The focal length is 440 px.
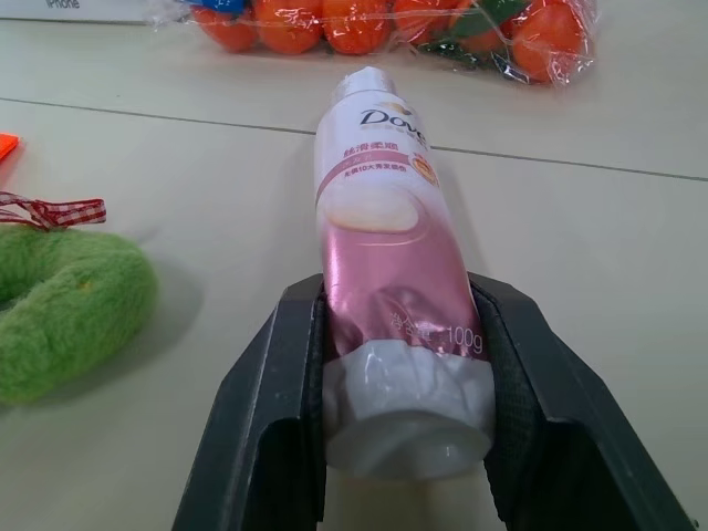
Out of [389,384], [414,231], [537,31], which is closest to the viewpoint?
[389,384]

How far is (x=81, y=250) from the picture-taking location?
11.5 cm

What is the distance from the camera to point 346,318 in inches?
2.89

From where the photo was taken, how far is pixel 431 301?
7.3 cm

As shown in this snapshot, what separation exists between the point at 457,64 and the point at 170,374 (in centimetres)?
23.9

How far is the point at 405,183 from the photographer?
0.098 meters

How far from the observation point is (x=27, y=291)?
11.8cm

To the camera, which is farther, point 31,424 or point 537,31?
point 537,31

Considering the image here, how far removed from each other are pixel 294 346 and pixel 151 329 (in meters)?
0.070

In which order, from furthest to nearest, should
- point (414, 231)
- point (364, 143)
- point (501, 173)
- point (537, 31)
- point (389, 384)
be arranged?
1. point (537, 31)
2. point (501, 173)
3. point (364, 143)
4. point (414, 231)
5. point (389, 384)

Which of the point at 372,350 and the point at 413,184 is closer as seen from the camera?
the point at 372,350

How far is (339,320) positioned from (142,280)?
2.47 inches

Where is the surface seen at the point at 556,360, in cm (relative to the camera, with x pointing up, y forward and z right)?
(-1.4, 6.3, 3.0)

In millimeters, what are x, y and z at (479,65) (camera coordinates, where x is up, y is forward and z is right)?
(116, 253, 76)

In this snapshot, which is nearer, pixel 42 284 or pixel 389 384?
pixel 389 384

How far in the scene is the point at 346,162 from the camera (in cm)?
11.1

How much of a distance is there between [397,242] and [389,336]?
0.067 ft

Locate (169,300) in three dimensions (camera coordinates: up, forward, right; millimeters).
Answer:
(-10, 127, -52)

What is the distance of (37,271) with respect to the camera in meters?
0.119

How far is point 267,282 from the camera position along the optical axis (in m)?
0.132

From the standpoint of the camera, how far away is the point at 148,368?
0.360 ft

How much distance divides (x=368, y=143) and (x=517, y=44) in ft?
0.555

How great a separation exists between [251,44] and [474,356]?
28.5 cm
